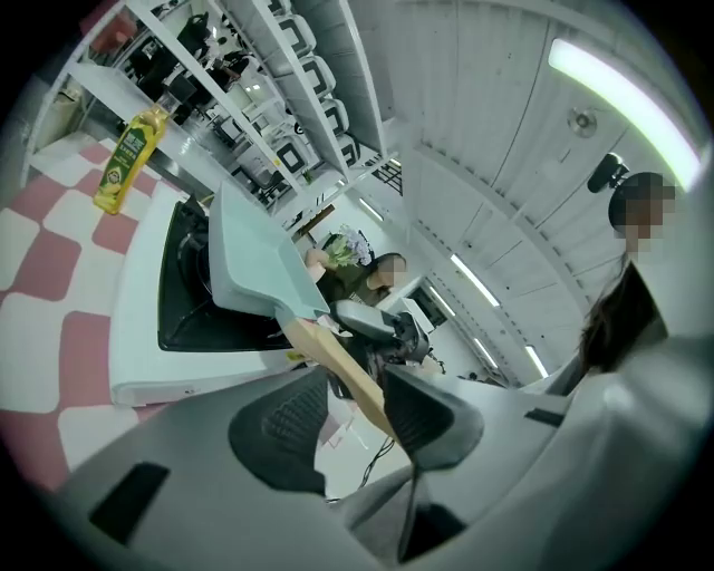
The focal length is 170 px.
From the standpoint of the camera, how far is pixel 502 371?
12.442 ft

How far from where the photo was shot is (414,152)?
2.034 metres

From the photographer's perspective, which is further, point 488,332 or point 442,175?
point 488,332

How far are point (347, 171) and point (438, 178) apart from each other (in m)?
1.950

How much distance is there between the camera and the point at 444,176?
216.4 centimetres

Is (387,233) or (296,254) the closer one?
(296,254)

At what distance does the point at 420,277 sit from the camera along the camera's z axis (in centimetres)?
499.5

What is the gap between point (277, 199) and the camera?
1.581m

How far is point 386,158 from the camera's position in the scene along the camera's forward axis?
134.1cm

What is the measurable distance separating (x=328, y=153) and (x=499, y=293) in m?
3.811

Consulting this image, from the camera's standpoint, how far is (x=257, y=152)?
2.926 metres

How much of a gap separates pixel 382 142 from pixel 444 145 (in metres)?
1.239

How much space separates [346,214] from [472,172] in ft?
14.487

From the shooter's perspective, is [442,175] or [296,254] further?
[442,175]

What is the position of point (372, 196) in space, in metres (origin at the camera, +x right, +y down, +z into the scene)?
(0.514, -2.898, 5.061)

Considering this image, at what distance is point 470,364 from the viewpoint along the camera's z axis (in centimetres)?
451.0

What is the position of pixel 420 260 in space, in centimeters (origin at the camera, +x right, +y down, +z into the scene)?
(198.6, -80.8, 502.7)

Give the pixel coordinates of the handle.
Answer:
[336,357]
